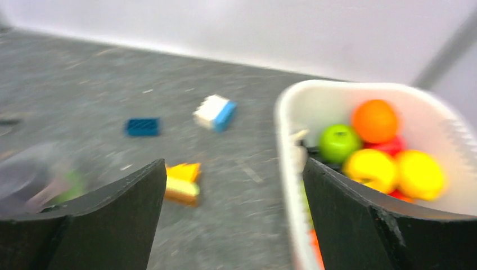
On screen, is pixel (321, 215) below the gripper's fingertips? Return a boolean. True.
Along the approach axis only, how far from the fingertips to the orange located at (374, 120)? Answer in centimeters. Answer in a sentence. The remaining forward travel before the fingers are even with the orange located at (374, 120) is 19.2 centimeters.
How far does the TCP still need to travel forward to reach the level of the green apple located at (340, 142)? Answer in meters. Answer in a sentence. The approach-axis offset between the TCP and the green apple located at (340, 142) is 0.182 meters.
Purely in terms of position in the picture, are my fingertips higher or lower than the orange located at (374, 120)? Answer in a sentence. The fingertips are lower in the picture.
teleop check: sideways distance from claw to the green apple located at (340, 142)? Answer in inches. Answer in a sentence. In the left-right direction, the green apple located at (340, 142) is displaced from the claw by 7.3 inches right.
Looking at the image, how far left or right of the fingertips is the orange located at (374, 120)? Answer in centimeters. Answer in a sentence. The arm's lateral step to align the jaws with the orange located at (374, 120) is 23.0 centimeters right.
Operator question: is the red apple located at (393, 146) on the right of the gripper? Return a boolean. True
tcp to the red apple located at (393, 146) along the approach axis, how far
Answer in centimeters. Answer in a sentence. The fingertips would come level with the red apple located at (393, 146) after a forward move of 17.3 centimeters.
